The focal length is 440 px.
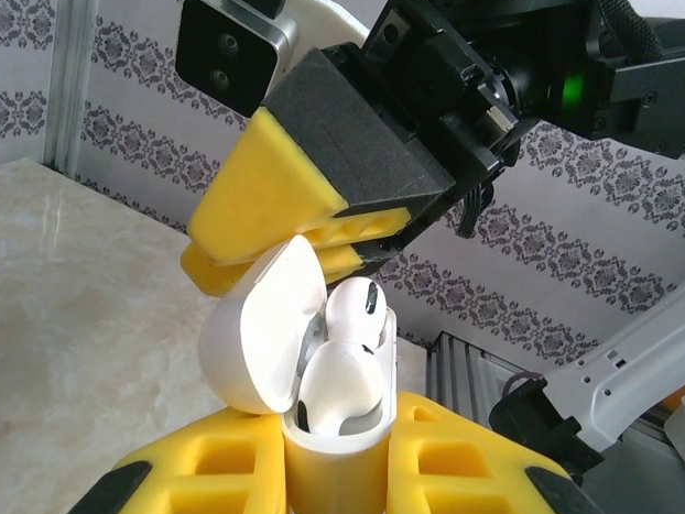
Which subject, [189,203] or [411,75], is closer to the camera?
[411,75]

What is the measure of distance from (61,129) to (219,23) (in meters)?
0.705

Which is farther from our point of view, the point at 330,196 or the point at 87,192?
the point at 87,192

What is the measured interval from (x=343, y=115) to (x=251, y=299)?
0.068 meters

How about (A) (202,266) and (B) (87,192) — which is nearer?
(A) (202,266)

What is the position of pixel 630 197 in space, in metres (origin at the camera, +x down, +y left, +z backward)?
(-0.083, -0.402, -0.608)

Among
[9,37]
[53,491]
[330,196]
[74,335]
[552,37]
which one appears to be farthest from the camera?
[9,37]

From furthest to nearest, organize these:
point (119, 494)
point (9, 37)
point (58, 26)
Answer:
point (58, 26) > point (9, 37) > point (119, 494)

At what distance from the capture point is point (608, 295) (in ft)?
2.184

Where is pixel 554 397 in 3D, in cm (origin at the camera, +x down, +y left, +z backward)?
(12.4, -18.7, -38.2)

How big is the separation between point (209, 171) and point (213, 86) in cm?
55.9

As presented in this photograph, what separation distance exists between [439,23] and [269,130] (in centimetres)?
7.3

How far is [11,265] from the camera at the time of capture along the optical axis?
0.476m

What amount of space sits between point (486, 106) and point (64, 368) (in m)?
0.427

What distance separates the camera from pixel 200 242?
11.4cm

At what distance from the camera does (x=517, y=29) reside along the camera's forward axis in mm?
206

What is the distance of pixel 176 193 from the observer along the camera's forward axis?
2.434 feet

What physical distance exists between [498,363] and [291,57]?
668 mm

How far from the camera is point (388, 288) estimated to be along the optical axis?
28.82 inches

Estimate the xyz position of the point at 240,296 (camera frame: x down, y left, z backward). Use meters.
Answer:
(0.007, 0.018, -0.075)

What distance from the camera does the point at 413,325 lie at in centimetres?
74.8

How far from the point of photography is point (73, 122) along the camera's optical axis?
71.7 centimetres

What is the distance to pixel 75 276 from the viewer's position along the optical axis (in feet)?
1.646
